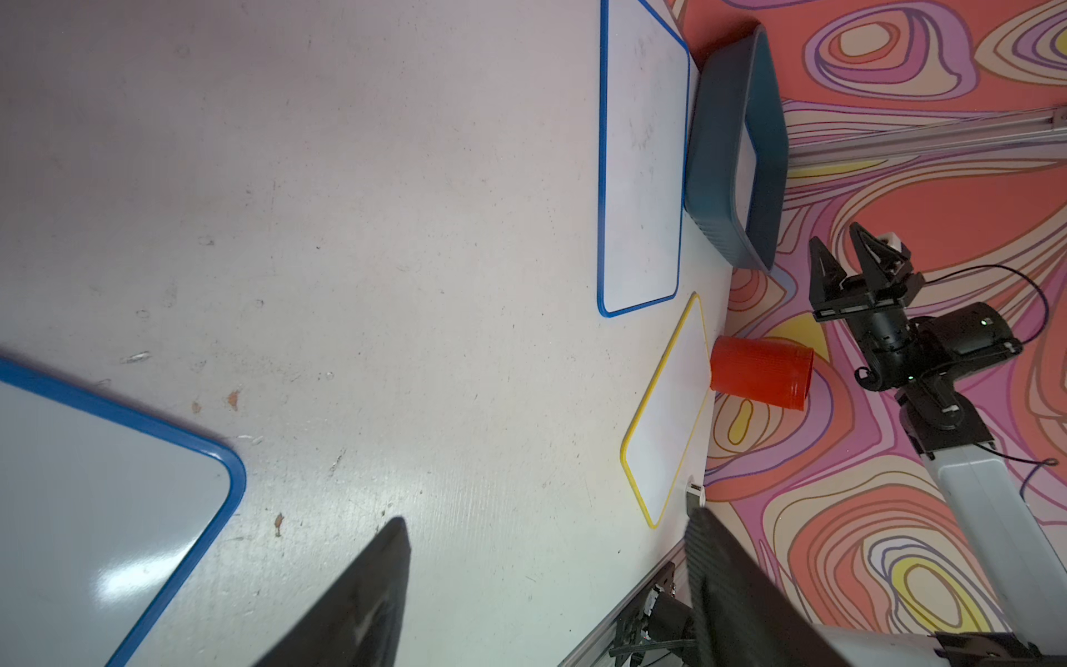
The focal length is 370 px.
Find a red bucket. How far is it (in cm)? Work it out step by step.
Pixel: (761, 369)
Edges: (753, 399), (768, 339)
Apparent span = √((768 − 753)² + (399 − 339)²) = 62 px
Actual span ≈ 10.6 cm
Distance = focal length × actual span / apparent span = 370 × 10.6 / 62 = 63.3 cm
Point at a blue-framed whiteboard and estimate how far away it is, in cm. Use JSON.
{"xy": [120, 492], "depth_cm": 13.9}
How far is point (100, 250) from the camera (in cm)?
13.0
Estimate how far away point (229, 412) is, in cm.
16.2
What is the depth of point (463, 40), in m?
0.230
